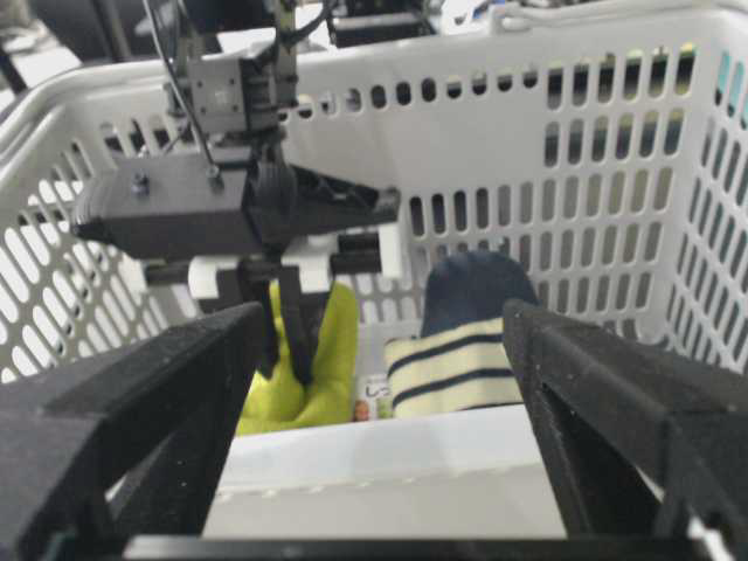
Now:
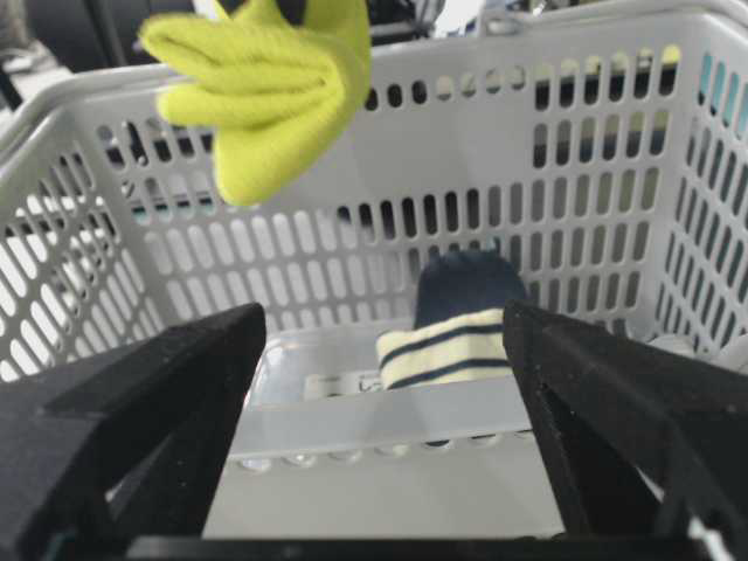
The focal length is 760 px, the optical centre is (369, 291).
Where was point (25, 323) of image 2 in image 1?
[27, 328]
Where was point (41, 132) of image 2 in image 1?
[42, 132]
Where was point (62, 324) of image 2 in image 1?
[63, 325]
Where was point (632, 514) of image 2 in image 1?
on the gripper
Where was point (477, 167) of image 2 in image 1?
[487, 165]
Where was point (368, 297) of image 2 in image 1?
[375, 296]
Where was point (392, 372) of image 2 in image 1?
[400, 381]
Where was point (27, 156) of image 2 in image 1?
[28, 156]
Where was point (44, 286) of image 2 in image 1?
[47, 290]
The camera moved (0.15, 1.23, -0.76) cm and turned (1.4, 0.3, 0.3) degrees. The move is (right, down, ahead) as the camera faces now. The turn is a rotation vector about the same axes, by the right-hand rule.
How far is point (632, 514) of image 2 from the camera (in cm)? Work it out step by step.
Match in image 1: it moves with the camera, so can't triangulate
Depth by eye ≈ 11.4 cm
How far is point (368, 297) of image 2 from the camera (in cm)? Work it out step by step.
Match in image 1: (375, 296)
Lens distortion: small
Without the rotation = (375, 296) rotated by (-1.4, -0.3, -0.3) degrees = (371, 315)
Parallax in y = 315 − 297 = 18 px
Pixels from centre = 315 − 291 = 24 px
Depth = (focal length × move down − pixels from centre × move ahead) / parallax = (760 × 1.23 − 24 × (-0.76)) / 18 = (934.8 − (-18.24)) / 18 = 953.04 / 18 = 52.9 cm
